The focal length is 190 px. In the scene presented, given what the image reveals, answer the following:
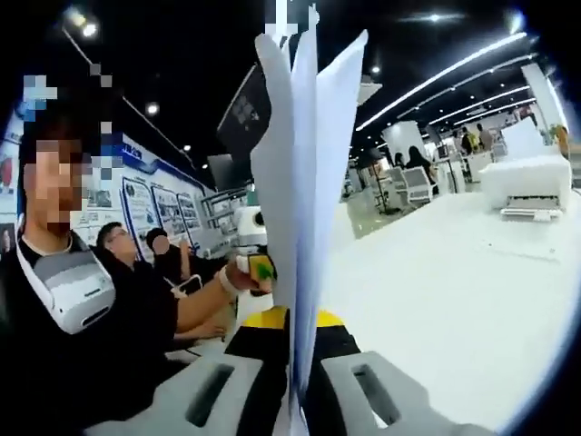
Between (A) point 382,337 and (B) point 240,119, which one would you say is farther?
(B) point 240,119

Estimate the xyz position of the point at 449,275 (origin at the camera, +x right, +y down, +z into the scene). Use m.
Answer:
(0.318, 0.110, 0.276)

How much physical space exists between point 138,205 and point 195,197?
2.90m

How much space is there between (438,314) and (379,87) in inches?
148.63

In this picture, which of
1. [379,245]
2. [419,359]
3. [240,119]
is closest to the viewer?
[419,359]

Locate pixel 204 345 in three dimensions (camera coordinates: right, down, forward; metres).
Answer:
(-0.254, 0.367, 0.436)

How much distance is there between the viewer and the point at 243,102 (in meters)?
0.78

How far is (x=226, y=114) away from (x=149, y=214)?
6.216ft

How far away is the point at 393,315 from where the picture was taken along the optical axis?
0.856ft

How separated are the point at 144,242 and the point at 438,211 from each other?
8.388ft

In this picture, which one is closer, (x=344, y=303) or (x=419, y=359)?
(x=419, y=359)

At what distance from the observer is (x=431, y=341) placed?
0.548 ft

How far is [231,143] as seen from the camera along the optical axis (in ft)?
3.48

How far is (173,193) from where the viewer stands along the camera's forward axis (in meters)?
3.13

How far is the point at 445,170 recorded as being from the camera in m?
2.66

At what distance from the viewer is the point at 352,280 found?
0.45m

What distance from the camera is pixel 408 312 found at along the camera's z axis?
0.25 metres
